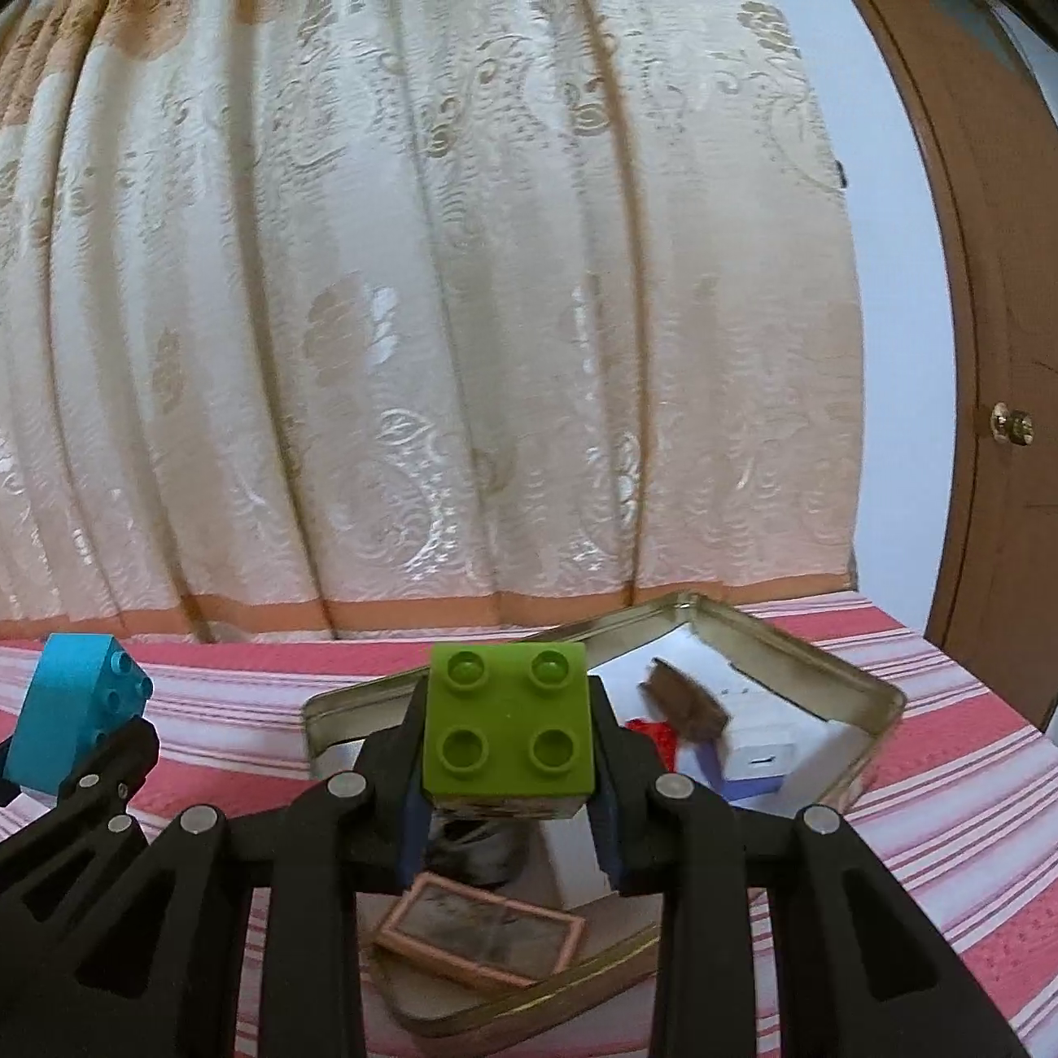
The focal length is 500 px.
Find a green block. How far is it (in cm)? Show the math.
Pixel: (506, 732)
Opposite edges: (425, 730), (592, 730)
Apparent size = 592 − 425 = 167 px
Actual size ≈ 3.1 cm
Depth = focal length × actual size ÷ apparent size = 500 × 3.1 ÷ 167 = 9.3 cm
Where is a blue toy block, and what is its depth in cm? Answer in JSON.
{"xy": [85, 688], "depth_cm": 11.8}
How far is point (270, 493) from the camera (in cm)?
37.9
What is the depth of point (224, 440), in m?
0.354
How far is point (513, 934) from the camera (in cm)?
14.5
